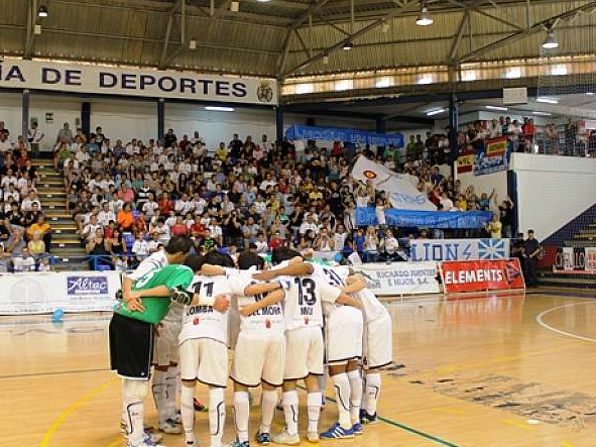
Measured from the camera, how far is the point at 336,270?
6.69 metres

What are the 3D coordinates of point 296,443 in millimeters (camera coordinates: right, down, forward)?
(-10, 1964, 5978)

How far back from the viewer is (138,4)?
2507cm

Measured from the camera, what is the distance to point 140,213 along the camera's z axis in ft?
67.3

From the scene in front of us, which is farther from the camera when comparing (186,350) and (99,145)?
(99,145)

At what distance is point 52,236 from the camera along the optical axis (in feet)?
65.7

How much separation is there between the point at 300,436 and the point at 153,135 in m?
24.0

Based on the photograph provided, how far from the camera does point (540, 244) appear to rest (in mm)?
25615

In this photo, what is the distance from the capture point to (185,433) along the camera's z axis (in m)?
6.13

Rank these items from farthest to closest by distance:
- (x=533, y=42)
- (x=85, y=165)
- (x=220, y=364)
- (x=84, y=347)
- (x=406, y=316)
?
(x=533, y=42)
(x=85, y=165)
(x=406, y=316)
(x=84, y=347)
(x=220, y=364)

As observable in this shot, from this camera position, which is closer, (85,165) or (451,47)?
(85,165)

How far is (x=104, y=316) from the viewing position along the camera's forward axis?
16.2m

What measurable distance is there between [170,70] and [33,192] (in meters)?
9.40

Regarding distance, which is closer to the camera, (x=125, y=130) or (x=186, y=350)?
(x=186, y=350)

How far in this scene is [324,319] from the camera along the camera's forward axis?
670 cm

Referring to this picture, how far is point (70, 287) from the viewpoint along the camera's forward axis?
16.4m

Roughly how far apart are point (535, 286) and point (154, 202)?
13245 millimetres

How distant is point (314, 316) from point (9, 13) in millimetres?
22911

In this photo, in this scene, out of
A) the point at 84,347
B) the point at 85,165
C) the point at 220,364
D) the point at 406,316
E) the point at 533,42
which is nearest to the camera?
the point at 220,364

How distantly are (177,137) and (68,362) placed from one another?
19900 mm

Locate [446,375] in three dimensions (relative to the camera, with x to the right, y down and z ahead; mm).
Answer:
(1954, 2010, 8885)

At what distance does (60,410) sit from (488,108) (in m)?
28.3

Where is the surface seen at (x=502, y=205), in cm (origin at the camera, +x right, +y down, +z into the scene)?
(780, -69, 2571)
